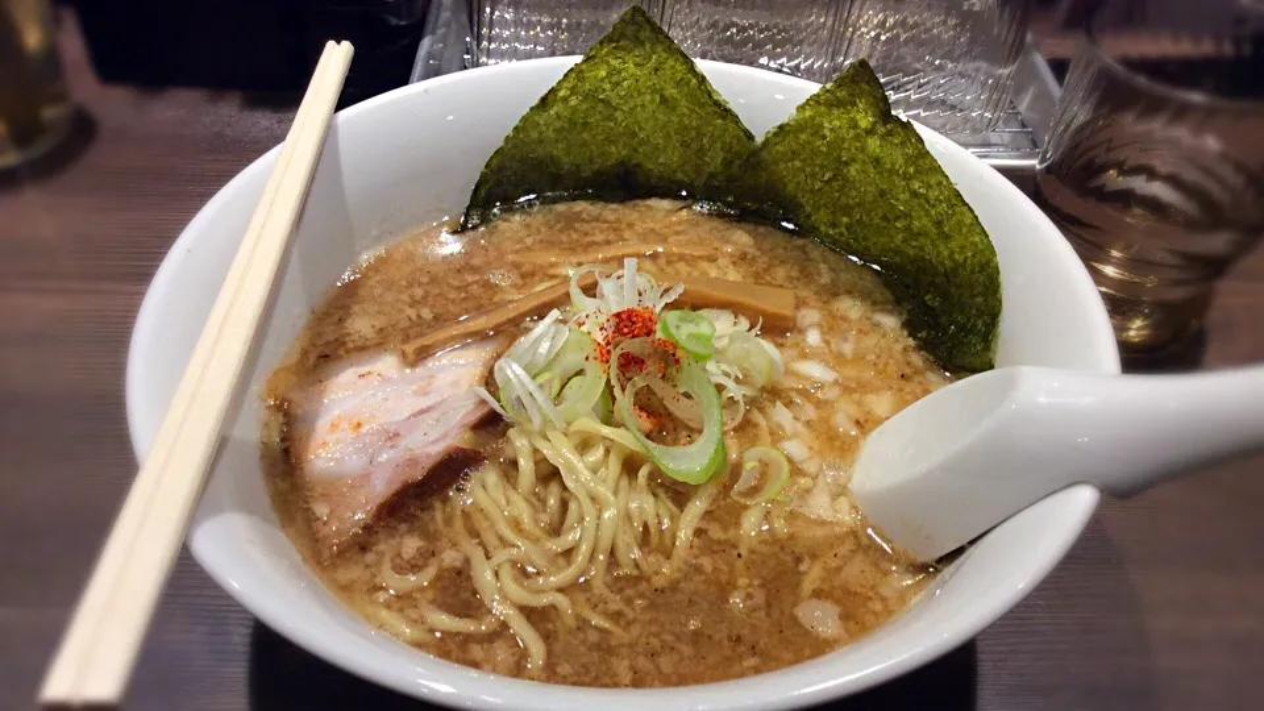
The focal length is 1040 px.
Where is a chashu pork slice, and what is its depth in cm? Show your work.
Location: (381, 431)
Endpoints: (304, 489), (502, 341)
Size in the image = √((502 − 304)² + (489 − 341)²) = 247 px
Physical size ≈ 5.0 cm
Depth = focal length × physical size / size in the image = 1040 × 5.0 / 247 = 21.1 cm
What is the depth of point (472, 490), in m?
0.21
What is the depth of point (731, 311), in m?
0.24
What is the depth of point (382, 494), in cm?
20.1
